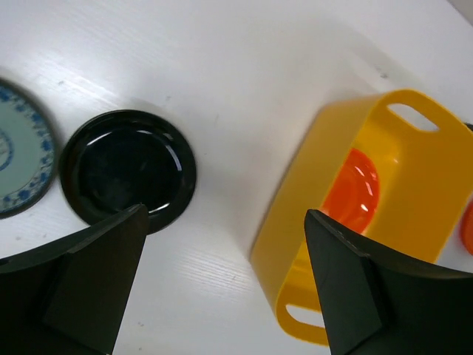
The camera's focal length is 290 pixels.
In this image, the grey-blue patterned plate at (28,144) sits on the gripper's left.
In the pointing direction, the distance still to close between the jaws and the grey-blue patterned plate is fourteen centimetres.
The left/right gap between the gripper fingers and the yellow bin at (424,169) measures twenty-eight centimetres right.
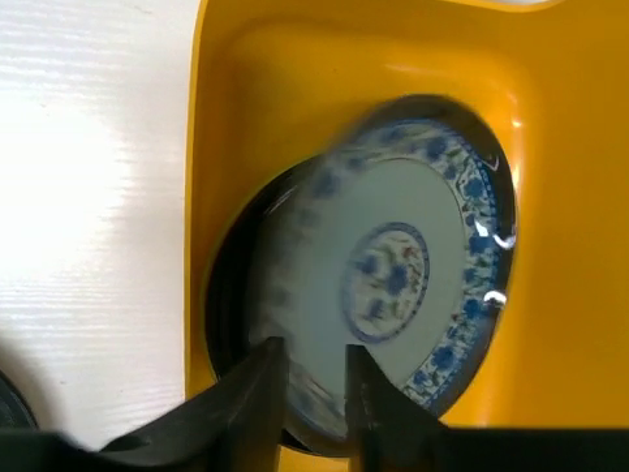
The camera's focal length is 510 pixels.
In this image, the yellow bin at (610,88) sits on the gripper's right.
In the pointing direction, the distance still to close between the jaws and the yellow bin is fourteen centimetres.
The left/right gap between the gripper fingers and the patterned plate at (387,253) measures three centimetres right.
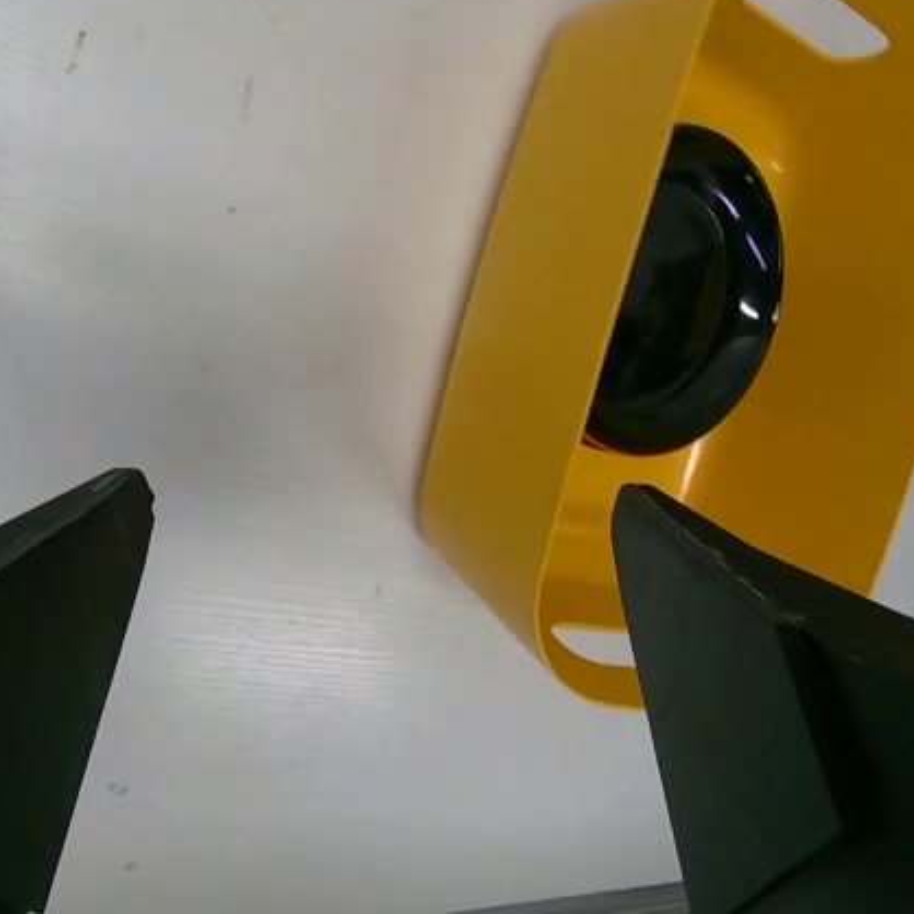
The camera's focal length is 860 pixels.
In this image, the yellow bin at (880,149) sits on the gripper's right.
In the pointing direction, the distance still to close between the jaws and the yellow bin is twenty-nine centimetres.
